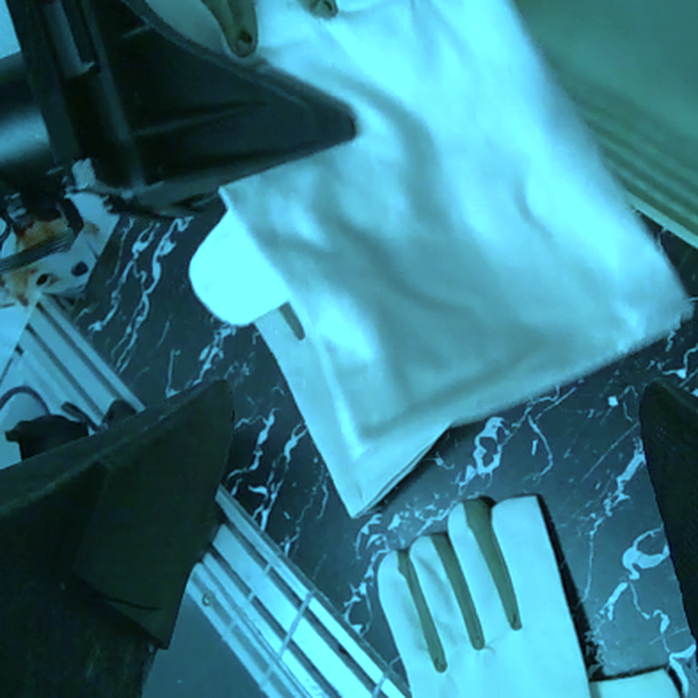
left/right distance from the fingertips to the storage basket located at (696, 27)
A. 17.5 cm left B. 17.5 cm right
B
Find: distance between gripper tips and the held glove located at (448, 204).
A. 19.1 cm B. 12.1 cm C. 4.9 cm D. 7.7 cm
B
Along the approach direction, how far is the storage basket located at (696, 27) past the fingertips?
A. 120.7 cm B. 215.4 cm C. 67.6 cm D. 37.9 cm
D
